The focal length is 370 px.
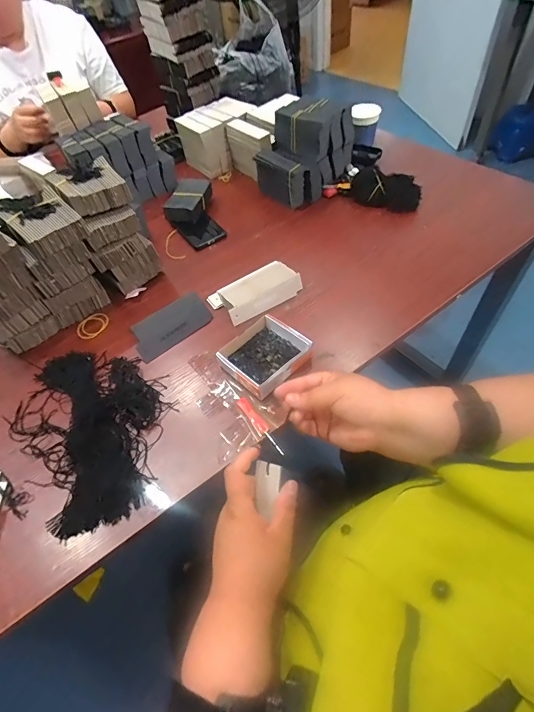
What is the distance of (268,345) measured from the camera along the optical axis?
0.600 meters

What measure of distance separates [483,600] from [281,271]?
0.550 metres

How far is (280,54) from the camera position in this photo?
0.988 meters

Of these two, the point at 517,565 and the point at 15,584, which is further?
the point at 15,584

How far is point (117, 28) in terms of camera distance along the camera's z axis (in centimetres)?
195.1

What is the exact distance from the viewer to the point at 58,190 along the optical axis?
603mm

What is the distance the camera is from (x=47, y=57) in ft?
3.625

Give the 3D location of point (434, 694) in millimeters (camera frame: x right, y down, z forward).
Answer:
(83, 167, 185)

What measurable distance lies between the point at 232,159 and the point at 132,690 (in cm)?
136.0

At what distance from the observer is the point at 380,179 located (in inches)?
30.83

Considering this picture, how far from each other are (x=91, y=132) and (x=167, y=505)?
0.851 metres

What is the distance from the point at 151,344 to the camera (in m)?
0.613

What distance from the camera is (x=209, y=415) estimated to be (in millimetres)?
539

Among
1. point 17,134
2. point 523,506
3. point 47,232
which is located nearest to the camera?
point 523,506

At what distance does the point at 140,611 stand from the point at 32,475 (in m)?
0.734

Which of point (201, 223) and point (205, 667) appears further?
point (201, 223)

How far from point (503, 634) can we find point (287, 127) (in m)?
0.874

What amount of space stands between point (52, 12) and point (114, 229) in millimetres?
957

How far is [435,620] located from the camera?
21.0 centimetres

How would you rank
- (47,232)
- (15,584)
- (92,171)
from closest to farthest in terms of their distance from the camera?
1. (15,584)
2. (47,232)
3. (92,171)

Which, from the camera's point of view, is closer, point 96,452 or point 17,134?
point 96,452

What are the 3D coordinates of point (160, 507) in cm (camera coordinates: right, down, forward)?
(-13.2, 18.9, 46.6)

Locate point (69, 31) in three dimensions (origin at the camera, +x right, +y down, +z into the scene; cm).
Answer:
(-57.6, -94.8, 109.4)
